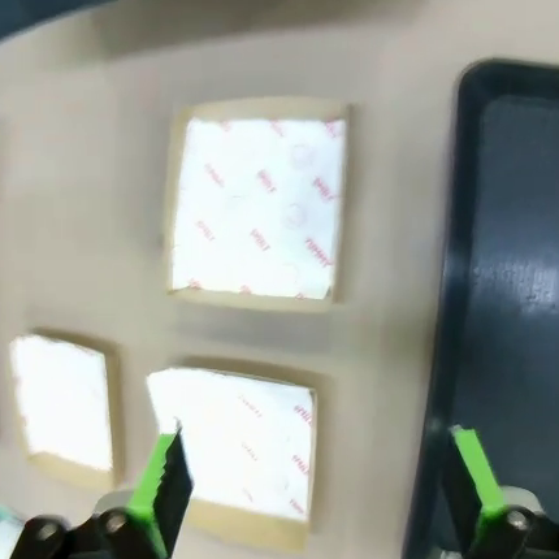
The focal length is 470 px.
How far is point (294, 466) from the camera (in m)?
0.370
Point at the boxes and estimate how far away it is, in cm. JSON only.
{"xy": [256, 204], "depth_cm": 34.7}
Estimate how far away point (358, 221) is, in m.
0.328
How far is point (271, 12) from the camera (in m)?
0.323
